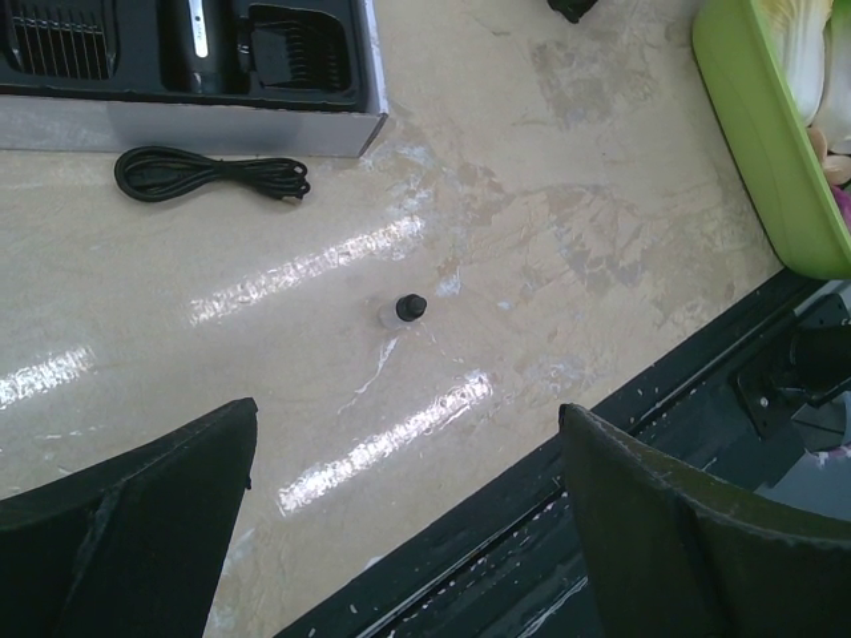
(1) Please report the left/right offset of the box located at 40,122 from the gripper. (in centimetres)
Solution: Left by 19.4 centimetres
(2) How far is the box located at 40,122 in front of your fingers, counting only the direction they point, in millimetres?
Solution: 175 millimetres
